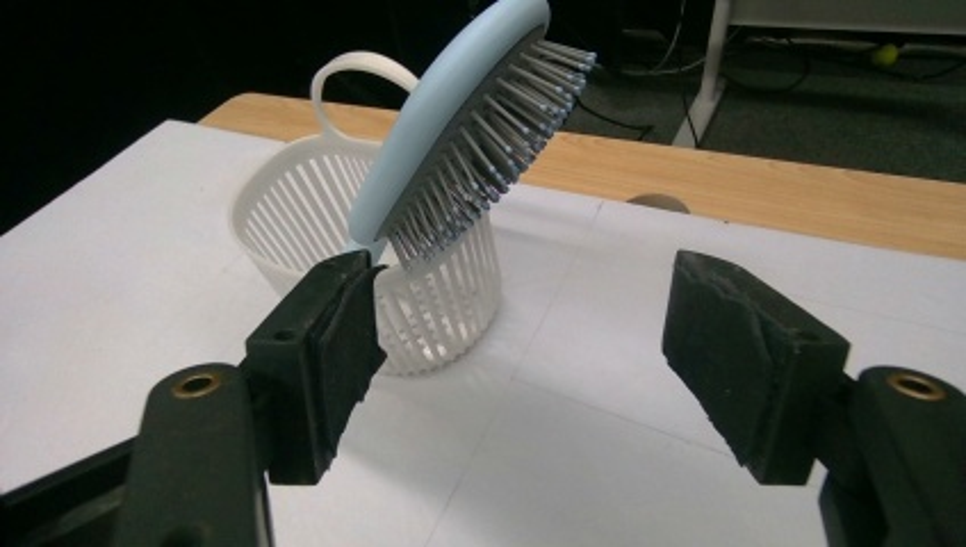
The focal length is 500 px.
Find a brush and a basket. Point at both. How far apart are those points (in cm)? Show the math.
Brush: pixel (488, 108), depth ~ 14.8 cm
Basket: pixel (438, 299), depth ~ 23.6 cm
Difference across the image ~ 6.6 cm
Depth difference = 23.6 - 14.8 = 8.8 cm
Straight-line distance = sqrt(difference across the image**2 + depth difference**2) = sqrt(6.6**2 + 8.8**2) = 11.0 cm
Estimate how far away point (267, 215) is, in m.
0.28
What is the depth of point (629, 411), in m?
0.24
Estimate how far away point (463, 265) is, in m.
0.23
